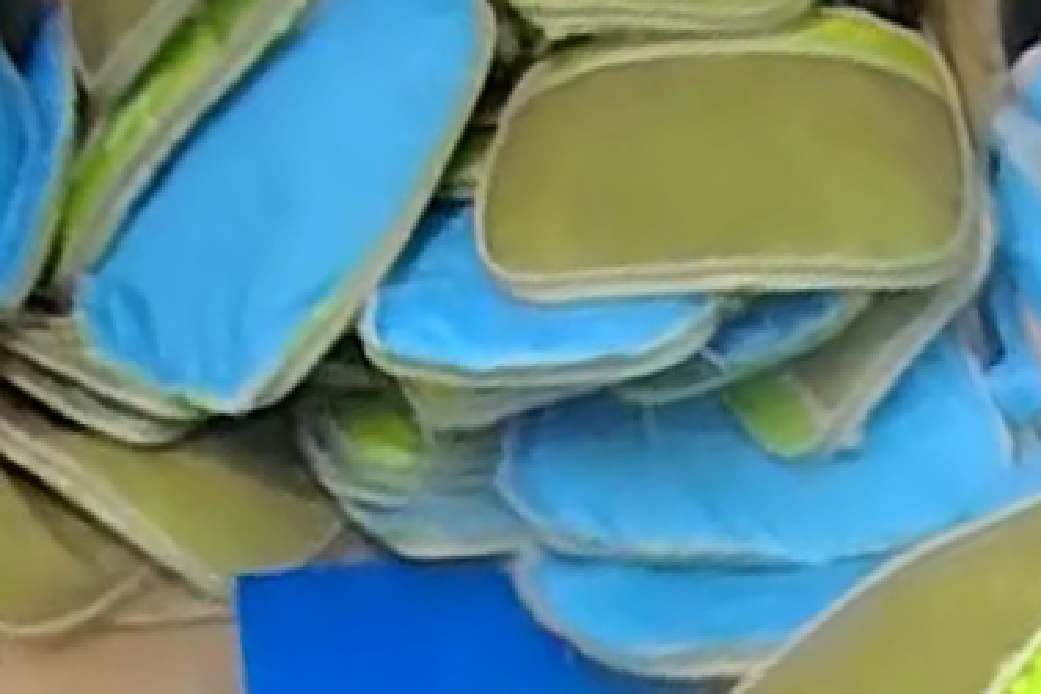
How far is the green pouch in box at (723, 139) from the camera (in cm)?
78.3
